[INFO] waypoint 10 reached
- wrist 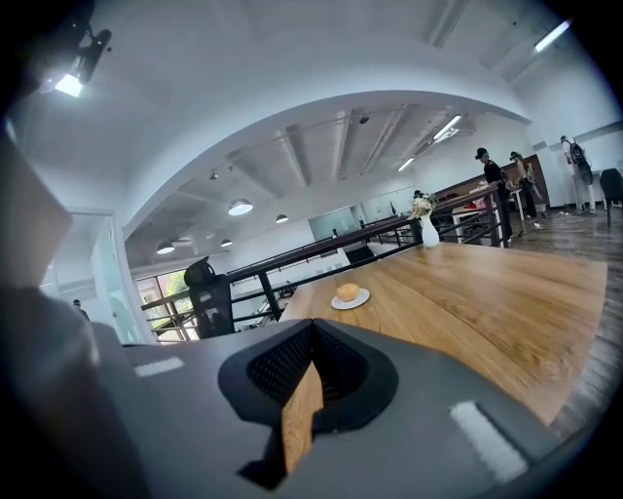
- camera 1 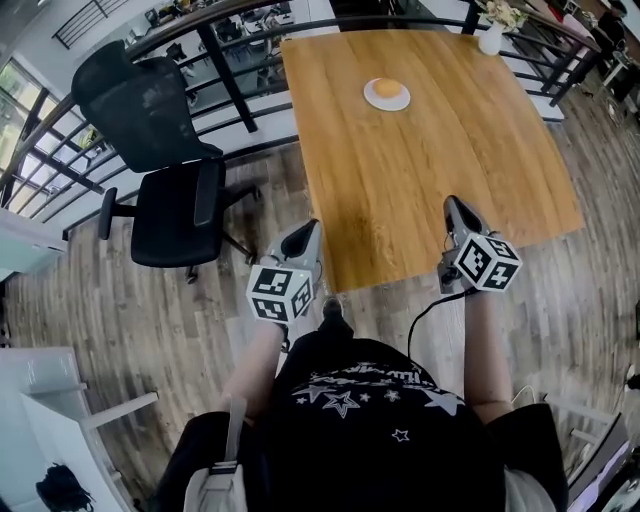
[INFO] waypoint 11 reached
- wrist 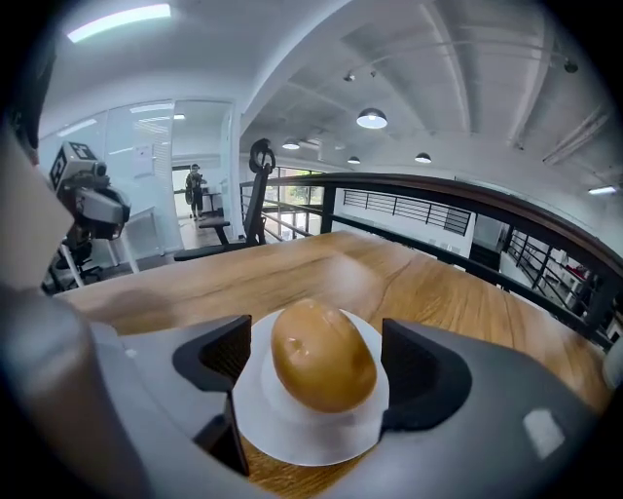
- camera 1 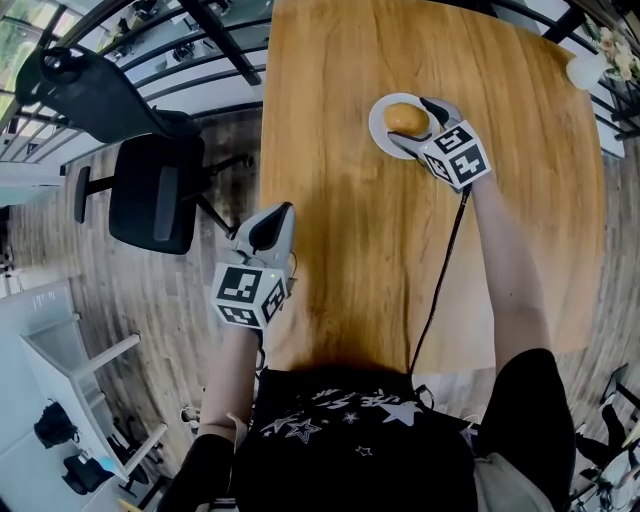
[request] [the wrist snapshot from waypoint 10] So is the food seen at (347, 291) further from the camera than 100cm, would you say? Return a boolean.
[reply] false
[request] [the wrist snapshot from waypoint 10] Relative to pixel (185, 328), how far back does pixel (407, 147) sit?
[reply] The depth of pixel (407, 147) minus the depth of pixel (185, 328) comes out to 288cm.
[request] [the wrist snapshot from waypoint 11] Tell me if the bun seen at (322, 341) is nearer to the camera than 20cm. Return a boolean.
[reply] true
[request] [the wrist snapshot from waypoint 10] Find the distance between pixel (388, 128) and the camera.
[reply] Along the camera's viewing axis, pixel (388, 128) is 317cm out.
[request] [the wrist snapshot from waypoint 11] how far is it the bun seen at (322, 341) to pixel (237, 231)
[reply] The real-world distance between the bun seen at (322, 341) and pixel (237, 231) is approximately 291cm.
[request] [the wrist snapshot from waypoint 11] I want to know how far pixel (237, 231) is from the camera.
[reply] The distance from the camera to pixel (237, 231) comes out to 259cm.
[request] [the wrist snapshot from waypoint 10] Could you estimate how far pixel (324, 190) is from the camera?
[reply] Pixel (324, 190) appears at a camera distance of 630cm.
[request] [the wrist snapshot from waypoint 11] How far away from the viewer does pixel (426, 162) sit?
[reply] In camera coordinates, pixel (426, 162) has a depth of 370cm.
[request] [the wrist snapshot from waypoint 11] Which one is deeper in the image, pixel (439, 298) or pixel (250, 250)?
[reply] Measured from the camera, the farther of pixel (250, 250) and pixel (439, 298) is pixel (250, 250).
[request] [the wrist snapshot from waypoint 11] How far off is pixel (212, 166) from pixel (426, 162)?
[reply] Pixel (426, 162) and pixel (212, 166) sit about 660cm from each other.
